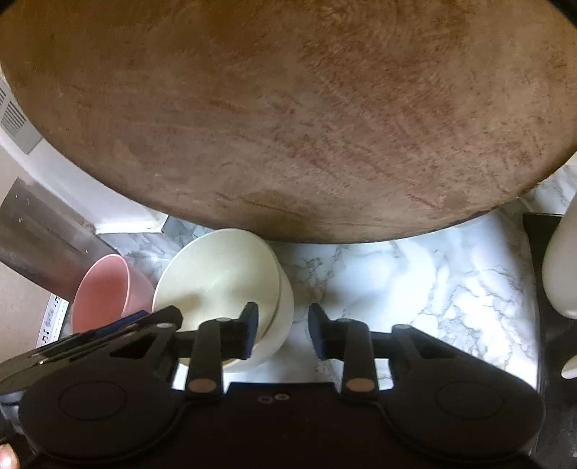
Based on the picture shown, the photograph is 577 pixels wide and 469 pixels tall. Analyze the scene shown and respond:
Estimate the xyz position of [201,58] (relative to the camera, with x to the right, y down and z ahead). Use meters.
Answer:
(-0.036, -0.081, 0.091)

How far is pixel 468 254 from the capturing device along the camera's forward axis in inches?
7.55

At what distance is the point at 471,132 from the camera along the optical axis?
4.30 inches

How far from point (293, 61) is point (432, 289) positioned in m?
0.188

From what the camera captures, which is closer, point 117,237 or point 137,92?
point 137,92

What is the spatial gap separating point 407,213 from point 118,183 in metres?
0.217

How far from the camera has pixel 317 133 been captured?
0.423 ft

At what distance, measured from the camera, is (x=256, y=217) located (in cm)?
20.5

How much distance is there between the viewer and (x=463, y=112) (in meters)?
0.100

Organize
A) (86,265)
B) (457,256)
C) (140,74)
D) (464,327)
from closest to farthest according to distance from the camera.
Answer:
1. (140,74)
2. (464,327)
3. (457,256)
4. (86,265)

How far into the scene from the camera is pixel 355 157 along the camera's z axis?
14.1 cm

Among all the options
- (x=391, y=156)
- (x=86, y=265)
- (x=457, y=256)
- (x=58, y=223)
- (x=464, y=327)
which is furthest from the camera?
(x=86, y=265)

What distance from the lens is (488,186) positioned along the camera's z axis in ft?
0.469

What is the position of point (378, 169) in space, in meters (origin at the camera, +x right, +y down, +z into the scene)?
(0.056, -0.045, 0.147)

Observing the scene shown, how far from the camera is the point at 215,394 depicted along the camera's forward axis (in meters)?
0.053

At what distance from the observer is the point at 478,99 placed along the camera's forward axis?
9.0 cm

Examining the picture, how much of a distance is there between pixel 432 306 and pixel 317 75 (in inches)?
7.10

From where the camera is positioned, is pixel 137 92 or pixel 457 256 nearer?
pixel 137 92

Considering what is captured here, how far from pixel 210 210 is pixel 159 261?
0.470ft

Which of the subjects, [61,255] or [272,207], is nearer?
[272,207]

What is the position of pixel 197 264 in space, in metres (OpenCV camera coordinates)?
(-0.069, 0.015, 0.206)

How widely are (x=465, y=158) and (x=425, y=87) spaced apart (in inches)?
2.30

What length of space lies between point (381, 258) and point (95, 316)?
319mm
